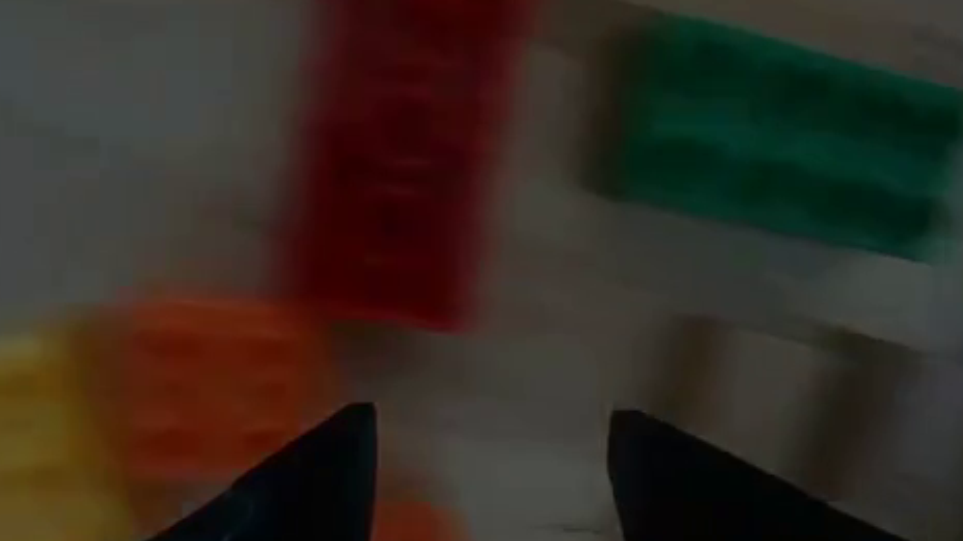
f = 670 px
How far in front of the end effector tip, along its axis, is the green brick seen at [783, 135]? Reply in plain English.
The forward offset of the green brick seen at [783, 135] from the gripper's fingertips along the gripper's axis is 2.6 centimetres.
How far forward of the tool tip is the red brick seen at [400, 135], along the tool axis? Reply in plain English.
Ignoring sideways offset, the red brick seen at [400, 135] is ahead of the fingertips along the approach axis by 1.5 centimetres.
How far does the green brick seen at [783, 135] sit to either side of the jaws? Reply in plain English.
Compared with the fingertips, the green brick seen at [783, 135] sits off to the side by 5.1 centimetres to the right.
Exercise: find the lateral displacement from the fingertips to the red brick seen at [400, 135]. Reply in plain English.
Measured left/right from the fingertips, the red brick seen at [400, 135] sits 1.6 centimetres to the left.
